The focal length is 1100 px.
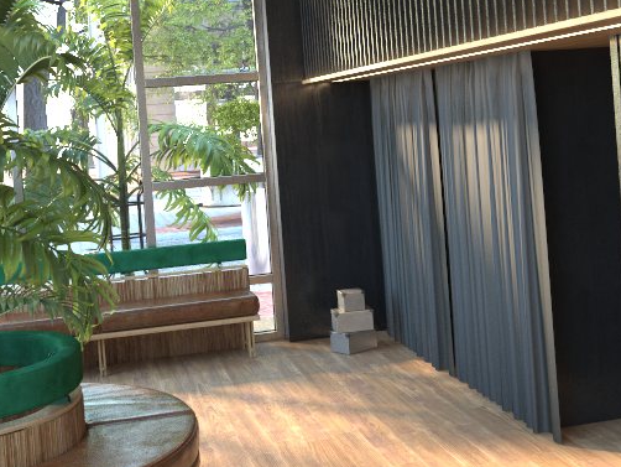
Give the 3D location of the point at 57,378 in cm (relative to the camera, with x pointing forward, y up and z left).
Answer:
(464, -59, 103)

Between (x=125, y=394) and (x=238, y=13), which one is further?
(x=238, y=13)

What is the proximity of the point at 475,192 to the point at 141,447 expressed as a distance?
2.74 m

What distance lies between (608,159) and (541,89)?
1.78 feet

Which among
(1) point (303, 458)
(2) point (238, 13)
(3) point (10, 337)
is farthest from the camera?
(2) point (238, 13)

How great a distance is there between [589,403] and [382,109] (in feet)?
10.2

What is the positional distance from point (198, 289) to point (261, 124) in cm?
139

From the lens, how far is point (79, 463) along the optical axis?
14.7 feet

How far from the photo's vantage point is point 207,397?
7318mm

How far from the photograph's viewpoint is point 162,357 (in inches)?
341

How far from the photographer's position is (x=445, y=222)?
719 cm

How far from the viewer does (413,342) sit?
8.08 m

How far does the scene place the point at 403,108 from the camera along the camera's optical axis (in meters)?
7.67

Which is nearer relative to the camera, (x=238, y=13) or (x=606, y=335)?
(x=606, y=335)

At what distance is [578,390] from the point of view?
5.99 m

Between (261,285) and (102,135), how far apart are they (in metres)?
1.74

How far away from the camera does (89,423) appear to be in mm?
5084

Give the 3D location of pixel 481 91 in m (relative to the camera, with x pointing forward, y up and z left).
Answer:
(6.17, 0.81, -0.97)

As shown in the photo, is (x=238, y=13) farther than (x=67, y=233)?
Yes

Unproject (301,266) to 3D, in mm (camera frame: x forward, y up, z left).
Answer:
(8785, -257, 70)

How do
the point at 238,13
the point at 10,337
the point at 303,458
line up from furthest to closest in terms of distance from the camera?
the point at 238,13 > the point at 303,458 > the point at 10,337

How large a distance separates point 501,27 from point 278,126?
13.4ft

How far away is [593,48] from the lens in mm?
5849
